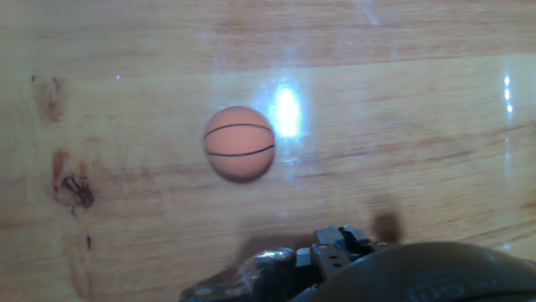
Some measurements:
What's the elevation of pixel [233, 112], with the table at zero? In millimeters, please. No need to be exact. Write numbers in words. Fifty-one millimetres.
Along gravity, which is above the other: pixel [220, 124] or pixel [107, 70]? Pixel [220, 124].
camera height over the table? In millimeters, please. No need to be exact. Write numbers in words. Three hundred forty-eight millimetres.
